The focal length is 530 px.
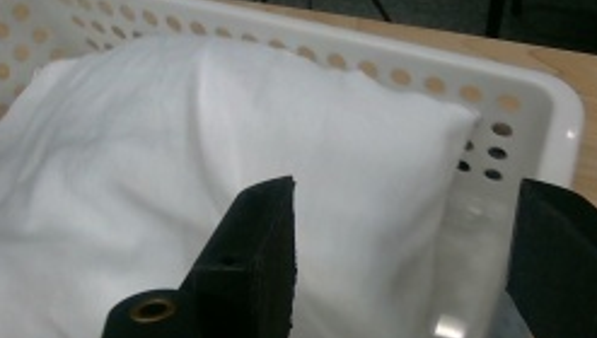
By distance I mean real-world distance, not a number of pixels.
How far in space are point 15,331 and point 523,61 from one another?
0.279 meters

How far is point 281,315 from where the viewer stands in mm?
86

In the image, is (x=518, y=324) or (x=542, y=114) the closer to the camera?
(x=518, y=324)

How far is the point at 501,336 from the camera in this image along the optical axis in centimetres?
14.3

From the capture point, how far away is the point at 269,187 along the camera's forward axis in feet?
0.317

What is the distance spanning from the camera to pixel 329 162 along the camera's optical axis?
0.646 feet

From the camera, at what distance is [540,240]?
85 mm

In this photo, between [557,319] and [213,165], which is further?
[213,165]

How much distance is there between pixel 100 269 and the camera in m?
0.186

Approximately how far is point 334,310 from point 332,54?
111 mm

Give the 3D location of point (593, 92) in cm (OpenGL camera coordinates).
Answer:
(16.3, 4.2, -27.7)

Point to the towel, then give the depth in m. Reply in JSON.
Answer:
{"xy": [141, 184], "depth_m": 0.204}

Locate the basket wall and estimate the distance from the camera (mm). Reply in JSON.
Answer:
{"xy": [518, 150], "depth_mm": 210}

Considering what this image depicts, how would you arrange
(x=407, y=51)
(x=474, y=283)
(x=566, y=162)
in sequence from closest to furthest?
1. (x=566, y=162)
2. (x=407, y=51)
3. (x=474, y=283)

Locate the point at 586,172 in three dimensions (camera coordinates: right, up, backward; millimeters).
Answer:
(144, -2, -250)

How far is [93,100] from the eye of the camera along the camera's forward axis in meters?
0.239

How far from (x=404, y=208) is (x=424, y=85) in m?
0.055

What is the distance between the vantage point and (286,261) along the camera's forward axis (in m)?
0.092

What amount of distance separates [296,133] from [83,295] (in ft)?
0.305
